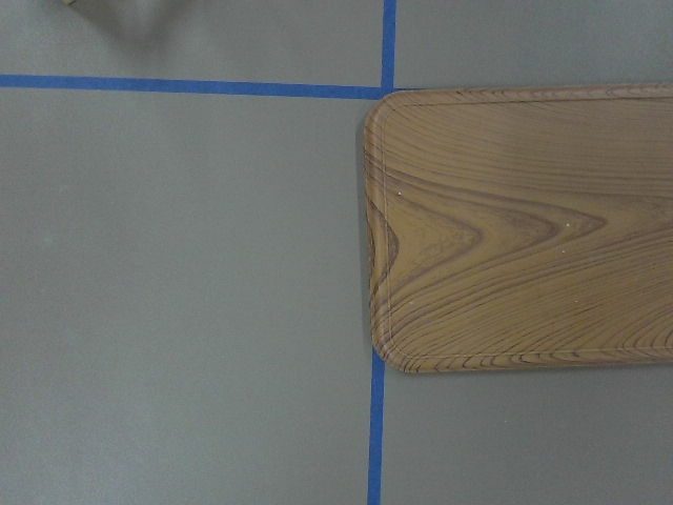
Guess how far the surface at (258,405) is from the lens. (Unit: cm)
Its depth is about 38.0 cm.
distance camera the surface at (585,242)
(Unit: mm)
It's about 374 mm away.
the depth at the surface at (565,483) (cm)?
The camera is 38.1 cm from the surface at (565,483).
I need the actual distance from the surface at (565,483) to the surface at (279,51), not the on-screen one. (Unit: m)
Close to 0.407 m.
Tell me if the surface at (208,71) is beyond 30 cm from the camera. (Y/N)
Y.
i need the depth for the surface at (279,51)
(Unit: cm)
38.7 cm.
